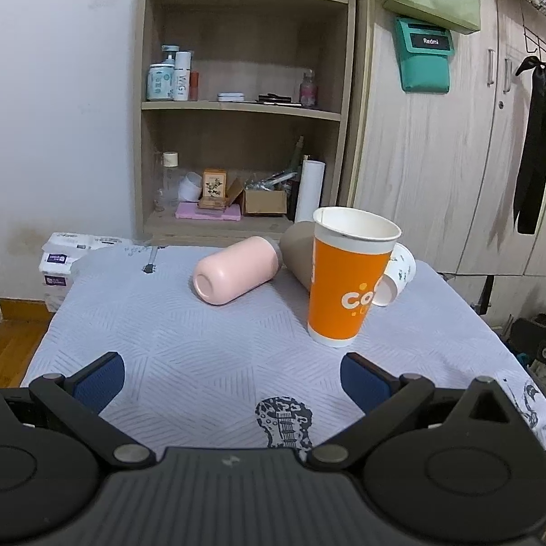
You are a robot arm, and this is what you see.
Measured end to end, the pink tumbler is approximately 12.1 cm.
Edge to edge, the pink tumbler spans 5.8 cm.
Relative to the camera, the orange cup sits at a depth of 28.2 cm.
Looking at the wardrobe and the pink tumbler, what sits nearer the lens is the pink tumbler.
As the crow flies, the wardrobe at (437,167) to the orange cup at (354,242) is 60.7 cm.
